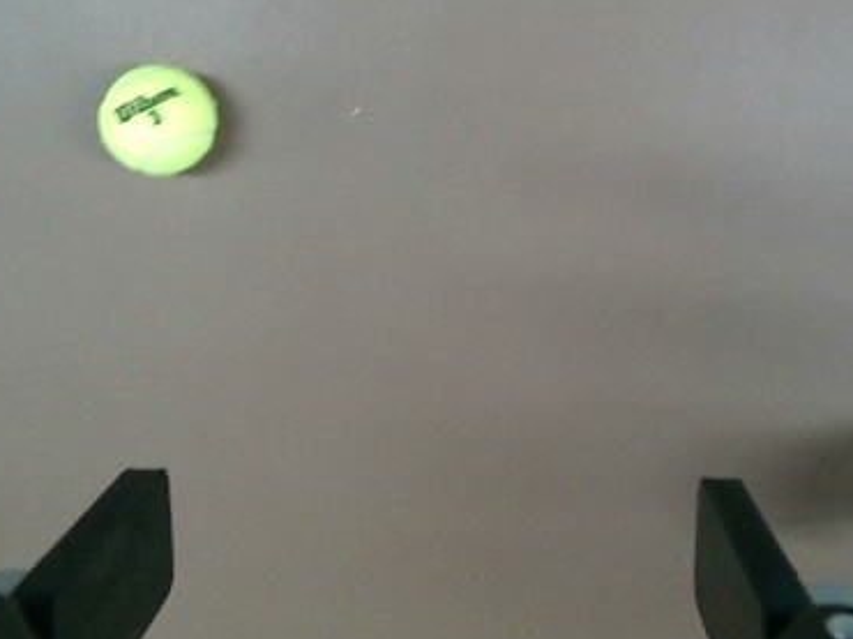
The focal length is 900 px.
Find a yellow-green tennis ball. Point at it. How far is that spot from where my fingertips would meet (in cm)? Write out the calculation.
Where the fingertips would meet: pixel (435, 528), depth ≈ 16.4 cm
Yellow-green tennis ball: pixel (157, 111), depth ≈ 53.4 cm
Ahead = object depth − fingertip depth = 53.4 − 16.4 = 37.0 cm
Right of the fingertips ≈ -19.0 cm
Down from the fingertips ≈ -10.9 cm
Straight-line distance = √(ahead² + right² + down²) = √(37.0² + (-19.0)² + (-10.9)²) = 43.0 cm
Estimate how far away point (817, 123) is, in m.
0.629
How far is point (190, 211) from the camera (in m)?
0.602
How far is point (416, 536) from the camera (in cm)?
64.3
